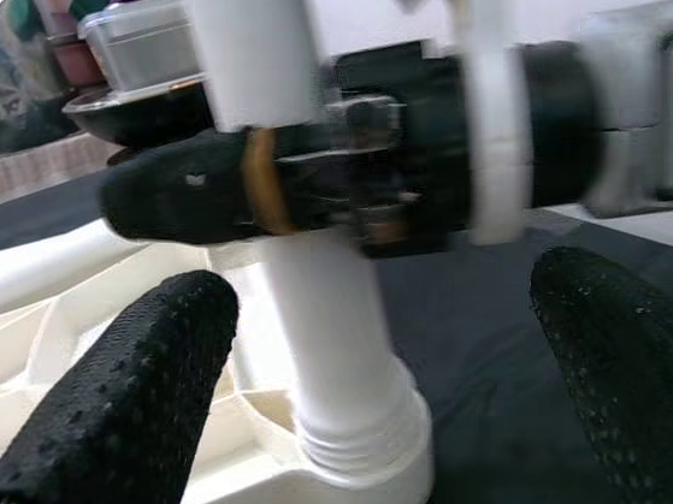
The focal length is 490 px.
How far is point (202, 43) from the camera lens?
13.1 cm

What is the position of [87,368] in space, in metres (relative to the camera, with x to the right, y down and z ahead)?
(-0.033, 0.015, 0.067)

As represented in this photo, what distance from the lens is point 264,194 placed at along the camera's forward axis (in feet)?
0.386

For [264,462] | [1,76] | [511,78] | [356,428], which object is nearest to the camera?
[511,78]

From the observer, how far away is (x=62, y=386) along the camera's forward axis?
2.55 inches

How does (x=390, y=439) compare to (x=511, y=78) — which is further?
(x=390, y=439)

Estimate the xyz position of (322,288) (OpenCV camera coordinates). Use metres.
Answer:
(-0.005, 0.011, 0.156)

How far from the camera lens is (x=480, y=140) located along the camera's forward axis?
11.0 cm

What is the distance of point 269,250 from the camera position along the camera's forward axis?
15.2 centimetres

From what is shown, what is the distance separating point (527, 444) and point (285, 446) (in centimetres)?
10.2

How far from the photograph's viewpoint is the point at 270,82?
12.7 centimetres

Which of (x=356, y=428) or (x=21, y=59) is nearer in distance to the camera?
(x=356, y=428)

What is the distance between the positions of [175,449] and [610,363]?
6.6 centimetres

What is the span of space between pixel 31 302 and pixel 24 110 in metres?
0.846

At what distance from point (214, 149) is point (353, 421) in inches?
4.35

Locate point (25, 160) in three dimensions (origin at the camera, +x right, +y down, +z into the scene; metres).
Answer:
(-0.650, -0.192, 1.043)

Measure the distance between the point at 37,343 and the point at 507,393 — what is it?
27.4 centimetres

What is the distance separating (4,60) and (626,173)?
1218mm

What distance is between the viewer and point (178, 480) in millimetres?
74

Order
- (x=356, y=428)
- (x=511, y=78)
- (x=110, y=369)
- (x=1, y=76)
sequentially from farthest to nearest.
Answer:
(x=1, y=76) → (x=356, y=428) → (x=511, y=78) → (x=110, y=369)

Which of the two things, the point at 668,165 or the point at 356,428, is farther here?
the point at 356,428

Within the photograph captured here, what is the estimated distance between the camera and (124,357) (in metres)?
0.067

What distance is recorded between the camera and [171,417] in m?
0.071
